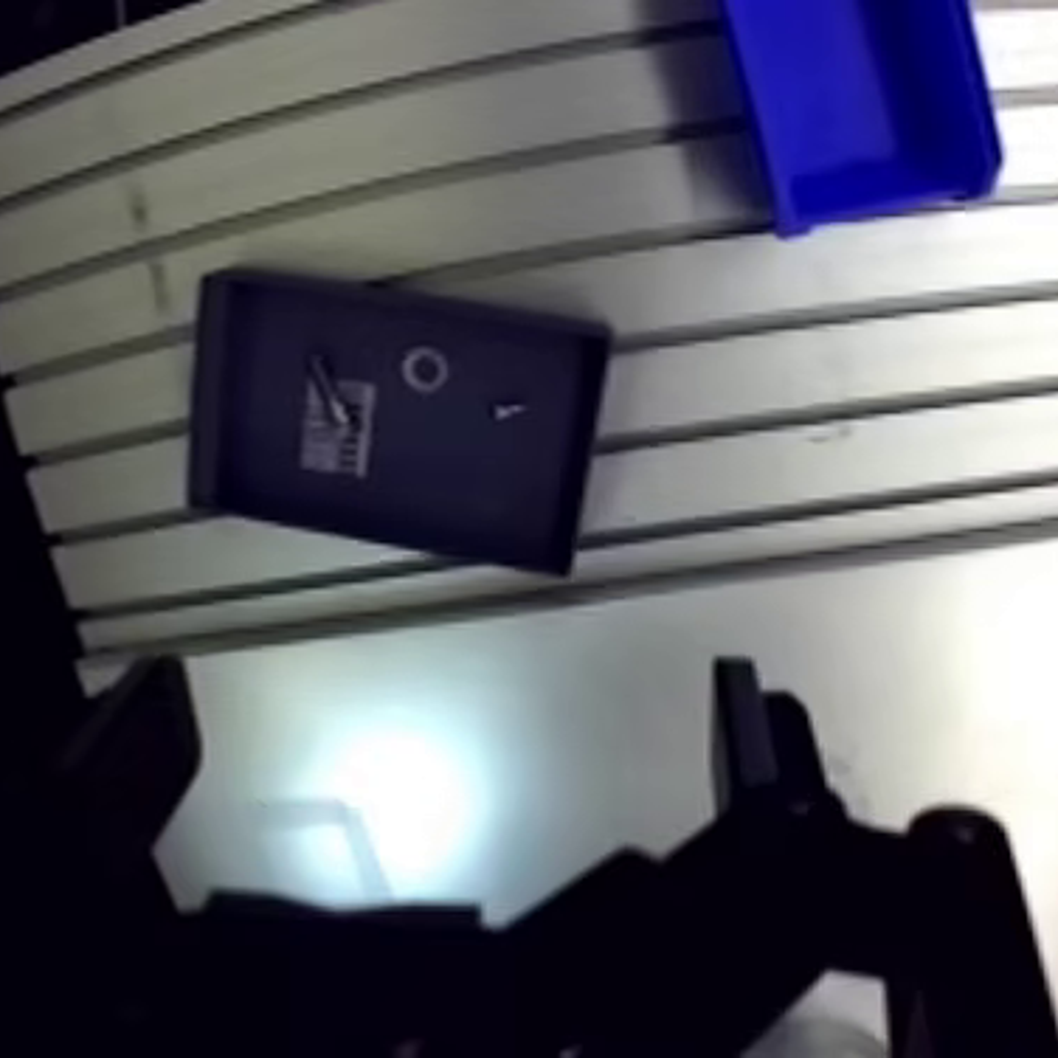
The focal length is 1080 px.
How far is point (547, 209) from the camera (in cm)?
50.6
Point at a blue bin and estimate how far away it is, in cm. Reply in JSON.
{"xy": [862, 68], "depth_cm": 47.2}
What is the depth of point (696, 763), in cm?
60.1
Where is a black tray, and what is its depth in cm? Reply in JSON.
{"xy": [389, 406], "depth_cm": 53.9}
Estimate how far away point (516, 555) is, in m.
0.559
